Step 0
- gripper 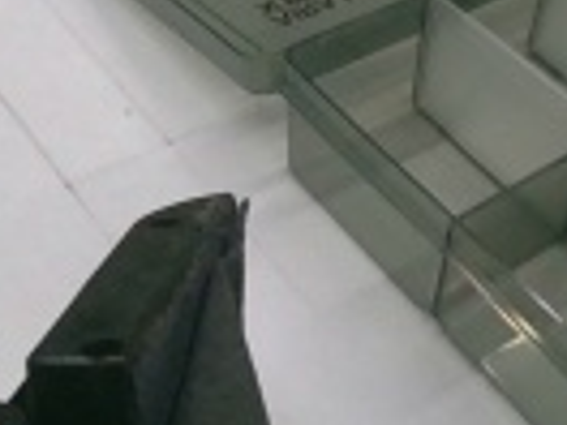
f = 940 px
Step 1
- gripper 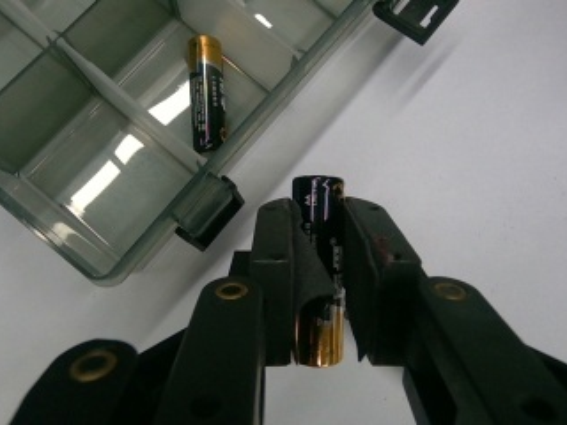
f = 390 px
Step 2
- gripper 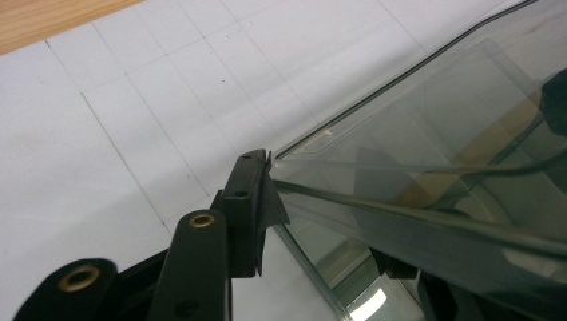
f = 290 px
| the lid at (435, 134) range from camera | 218 mm |
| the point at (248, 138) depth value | 196 mm |
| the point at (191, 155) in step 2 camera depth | 186 mm |
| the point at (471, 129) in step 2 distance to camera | 223 mm |
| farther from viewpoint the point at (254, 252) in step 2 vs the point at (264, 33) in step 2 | The point at (264, 33) in step 2 |
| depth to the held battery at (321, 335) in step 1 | 89 mm |
